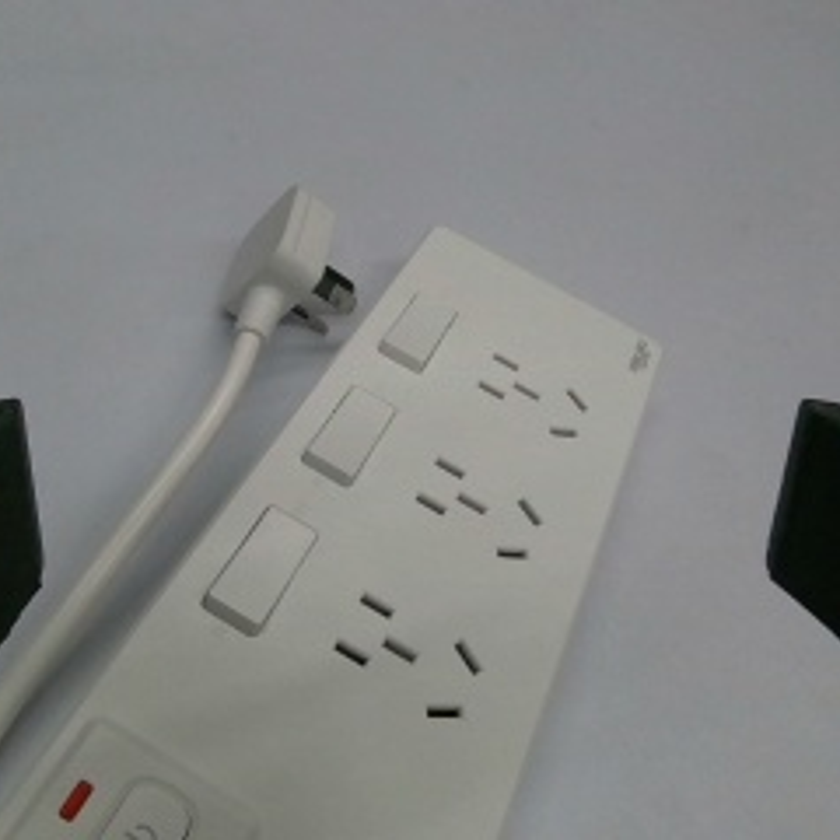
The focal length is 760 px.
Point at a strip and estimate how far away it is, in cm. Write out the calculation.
Pixel: (435, 579)
Endpoints: (217, 516), (523, 755)
Apparent span = sqrt((523 - 217)**2 + (755 - 516)**2) = 388 px
Physical span ~ 8.4 cm
Depth = focal length * physical span / apparent span = 760 * 8.4 / 388 = 16.5 cm
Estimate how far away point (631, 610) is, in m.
0.212
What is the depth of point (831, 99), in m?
0.420
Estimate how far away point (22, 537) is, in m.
0.087
